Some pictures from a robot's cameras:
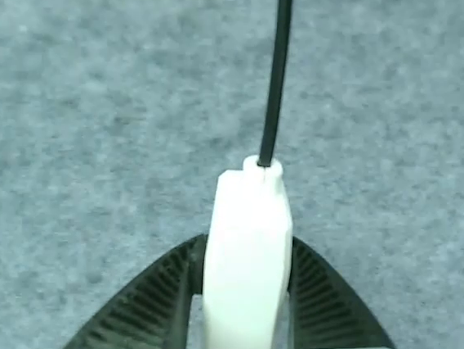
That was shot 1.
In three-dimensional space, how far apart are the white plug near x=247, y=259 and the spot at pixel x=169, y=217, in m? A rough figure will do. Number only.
0.06
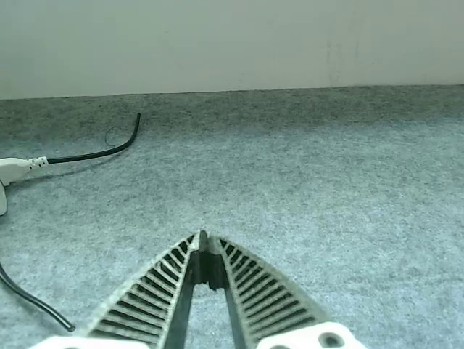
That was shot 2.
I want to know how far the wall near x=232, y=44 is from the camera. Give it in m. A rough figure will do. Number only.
0.40
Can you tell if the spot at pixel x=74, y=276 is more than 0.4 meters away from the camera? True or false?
False.
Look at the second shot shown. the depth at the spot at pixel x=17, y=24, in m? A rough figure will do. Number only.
0.35
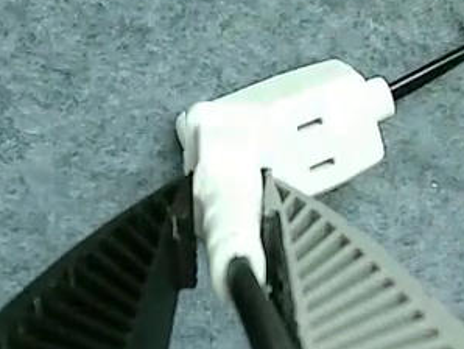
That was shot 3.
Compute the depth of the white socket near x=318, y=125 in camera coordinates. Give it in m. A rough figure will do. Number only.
0.18
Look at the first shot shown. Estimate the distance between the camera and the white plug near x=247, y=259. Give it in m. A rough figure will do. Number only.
0.11
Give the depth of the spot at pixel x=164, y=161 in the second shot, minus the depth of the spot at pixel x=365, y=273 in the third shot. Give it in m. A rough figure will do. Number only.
0.21
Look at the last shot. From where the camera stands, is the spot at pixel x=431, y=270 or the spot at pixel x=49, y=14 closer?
spot at pixel x=49, y=14
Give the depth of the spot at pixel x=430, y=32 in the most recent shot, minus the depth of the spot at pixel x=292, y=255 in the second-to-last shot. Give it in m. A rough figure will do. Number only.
-0.05
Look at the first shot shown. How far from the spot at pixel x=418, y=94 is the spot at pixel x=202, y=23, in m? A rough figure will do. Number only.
0.09
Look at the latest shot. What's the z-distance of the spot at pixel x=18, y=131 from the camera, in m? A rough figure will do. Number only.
0.18
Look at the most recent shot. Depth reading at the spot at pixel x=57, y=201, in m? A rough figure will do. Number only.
0.19
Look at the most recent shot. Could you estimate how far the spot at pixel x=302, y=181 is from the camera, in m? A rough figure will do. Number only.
0.18
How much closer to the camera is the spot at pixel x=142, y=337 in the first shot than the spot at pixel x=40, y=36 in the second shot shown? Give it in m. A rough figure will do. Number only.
0.28
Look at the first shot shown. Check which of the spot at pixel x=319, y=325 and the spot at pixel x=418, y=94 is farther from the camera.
spot at pixel x=418, y=94
